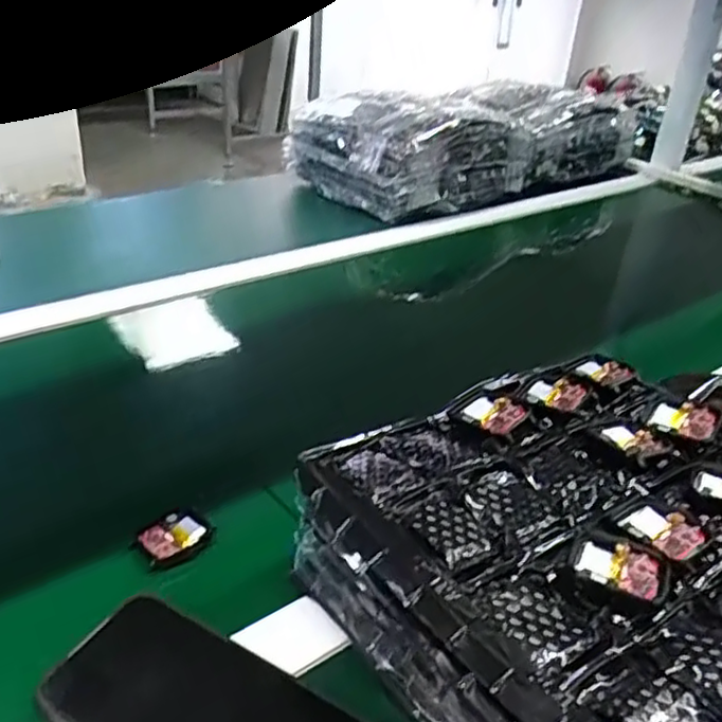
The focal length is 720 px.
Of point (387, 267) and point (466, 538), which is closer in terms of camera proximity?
point (466, 538)

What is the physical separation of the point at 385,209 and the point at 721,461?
67.5 cm

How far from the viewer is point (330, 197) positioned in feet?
3.638

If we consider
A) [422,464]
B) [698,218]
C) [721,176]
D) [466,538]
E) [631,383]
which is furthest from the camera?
[721,176]

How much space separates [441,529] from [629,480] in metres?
0.129

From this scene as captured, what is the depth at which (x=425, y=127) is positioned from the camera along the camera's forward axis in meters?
0.990

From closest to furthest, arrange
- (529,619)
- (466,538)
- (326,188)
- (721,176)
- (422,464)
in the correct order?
(529,619) < (466,538) < (422,464) < (326,188) < (721,176)

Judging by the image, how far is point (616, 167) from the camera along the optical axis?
136.2 centimetres

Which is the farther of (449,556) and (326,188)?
(326,188)

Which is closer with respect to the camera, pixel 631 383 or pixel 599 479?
pixel 599 479

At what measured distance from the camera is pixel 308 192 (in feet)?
3.790

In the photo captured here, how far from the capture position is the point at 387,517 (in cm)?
34.5

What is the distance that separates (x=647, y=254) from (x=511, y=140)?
558 millimetres

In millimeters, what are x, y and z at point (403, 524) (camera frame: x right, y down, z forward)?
(20, 77, 340)

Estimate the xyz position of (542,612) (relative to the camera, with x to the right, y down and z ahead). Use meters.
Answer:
(0.078, 0.109, 0.310)

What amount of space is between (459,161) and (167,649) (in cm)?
83.3

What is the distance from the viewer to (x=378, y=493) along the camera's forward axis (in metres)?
0.359

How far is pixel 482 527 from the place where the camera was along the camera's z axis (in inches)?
13.73

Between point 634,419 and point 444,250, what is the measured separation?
0.663 metres

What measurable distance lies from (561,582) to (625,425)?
0.497 ft

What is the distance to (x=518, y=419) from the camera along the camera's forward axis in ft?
1.400

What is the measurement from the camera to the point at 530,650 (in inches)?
11.33

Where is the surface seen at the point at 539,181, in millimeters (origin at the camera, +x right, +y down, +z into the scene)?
(298, -300, 1203)
